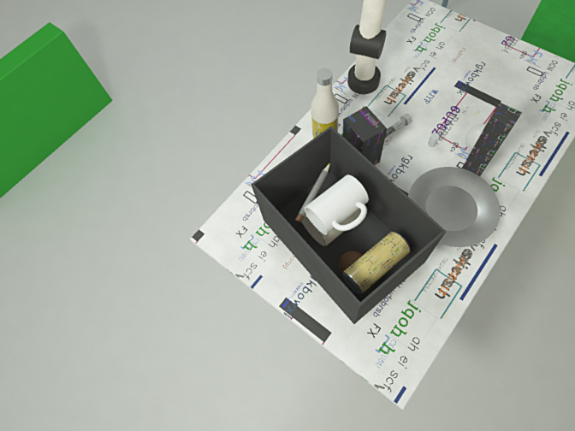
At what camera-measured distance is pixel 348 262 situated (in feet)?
2.649

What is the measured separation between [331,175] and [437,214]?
0.825 feet

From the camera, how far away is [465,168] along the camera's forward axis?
0.921m

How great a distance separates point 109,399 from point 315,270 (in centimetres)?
117.8

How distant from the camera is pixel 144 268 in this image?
173.4cm

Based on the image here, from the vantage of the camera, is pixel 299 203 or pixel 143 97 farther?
pixel 143 97

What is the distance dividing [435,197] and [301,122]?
0.373 meters

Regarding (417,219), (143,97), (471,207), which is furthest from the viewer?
(143,97)

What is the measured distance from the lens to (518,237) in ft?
5.384

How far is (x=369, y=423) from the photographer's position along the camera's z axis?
1416 mm

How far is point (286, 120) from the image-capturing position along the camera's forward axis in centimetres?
199.0

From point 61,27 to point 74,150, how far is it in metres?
0.904

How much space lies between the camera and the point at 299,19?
2.270m

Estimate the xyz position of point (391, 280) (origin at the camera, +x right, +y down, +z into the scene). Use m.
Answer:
(0.174, 0.108, 0.681)

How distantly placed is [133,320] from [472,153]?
1386 mm

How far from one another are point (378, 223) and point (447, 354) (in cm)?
85.7

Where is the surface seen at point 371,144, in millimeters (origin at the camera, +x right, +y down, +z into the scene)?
(179, -151, 862)

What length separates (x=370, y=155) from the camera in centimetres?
90.4

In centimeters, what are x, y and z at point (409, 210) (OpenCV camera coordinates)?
(22.6, -0.9, 75.3)

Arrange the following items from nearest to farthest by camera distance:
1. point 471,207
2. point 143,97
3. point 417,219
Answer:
point 417,219
point 471,207
point 143,97

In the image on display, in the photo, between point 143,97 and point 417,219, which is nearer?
point 417,219

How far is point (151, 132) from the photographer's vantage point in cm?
203.1
